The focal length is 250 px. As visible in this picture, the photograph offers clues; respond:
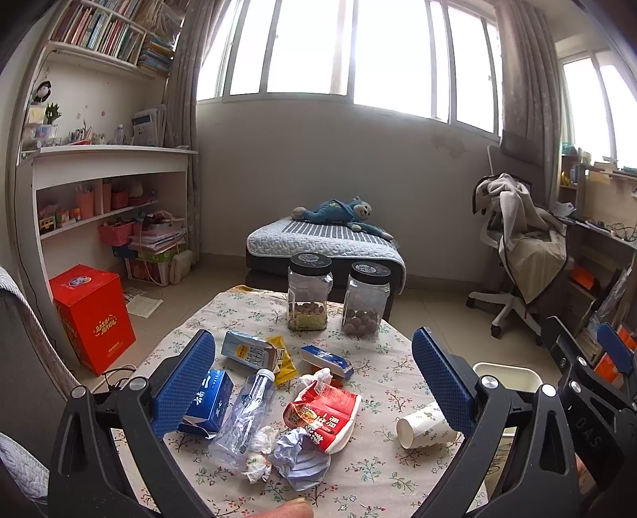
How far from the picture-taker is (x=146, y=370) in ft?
1.173

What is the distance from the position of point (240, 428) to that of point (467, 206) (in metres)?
1.574

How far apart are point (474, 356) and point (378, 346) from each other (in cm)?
67.0

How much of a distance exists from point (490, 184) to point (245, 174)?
1.365 meters

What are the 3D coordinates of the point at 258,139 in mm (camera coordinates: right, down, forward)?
(-315, -710, 1254)

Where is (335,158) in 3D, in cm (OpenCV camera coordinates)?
(11.7, -57.9, 126.6)

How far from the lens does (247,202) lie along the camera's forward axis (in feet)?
4.526

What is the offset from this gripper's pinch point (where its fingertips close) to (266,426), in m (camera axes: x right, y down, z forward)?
(-0.066, 0.193, 0.156)

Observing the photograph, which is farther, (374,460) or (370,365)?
(370,365)

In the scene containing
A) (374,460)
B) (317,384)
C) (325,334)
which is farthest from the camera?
(325,334)

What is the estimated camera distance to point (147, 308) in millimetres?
971

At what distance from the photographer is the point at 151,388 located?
0.063m

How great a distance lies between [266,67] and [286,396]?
5.260ft

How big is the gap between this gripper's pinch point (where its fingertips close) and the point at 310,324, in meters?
0.438

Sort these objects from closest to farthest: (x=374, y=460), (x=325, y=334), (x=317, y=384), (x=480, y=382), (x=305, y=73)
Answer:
1. (x=480, y=382)
2. (x=374, y=460)
3. (x=317, y=384)
4. (x=325, y=334)
5. (x=305, y=73)

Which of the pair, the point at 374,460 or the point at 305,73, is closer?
the point at 374,460

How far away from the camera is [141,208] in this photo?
1178 mm

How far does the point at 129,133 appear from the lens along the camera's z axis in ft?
3.313

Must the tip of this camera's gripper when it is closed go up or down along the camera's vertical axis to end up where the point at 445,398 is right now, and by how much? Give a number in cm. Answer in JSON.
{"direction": "down", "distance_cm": 1.7}

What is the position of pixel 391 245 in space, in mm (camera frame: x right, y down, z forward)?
(298, -72, 913)

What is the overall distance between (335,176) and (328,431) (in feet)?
4.126

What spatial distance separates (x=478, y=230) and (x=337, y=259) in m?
1.132

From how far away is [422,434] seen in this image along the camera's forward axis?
25.8 cm

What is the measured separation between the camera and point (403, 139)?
47.06 inches

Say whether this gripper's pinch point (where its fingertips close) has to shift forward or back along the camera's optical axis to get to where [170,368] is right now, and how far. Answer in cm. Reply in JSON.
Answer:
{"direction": "back", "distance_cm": 5.5}

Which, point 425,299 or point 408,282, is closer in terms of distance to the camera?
point 425,299

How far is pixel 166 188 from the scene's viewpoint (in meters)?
1.247
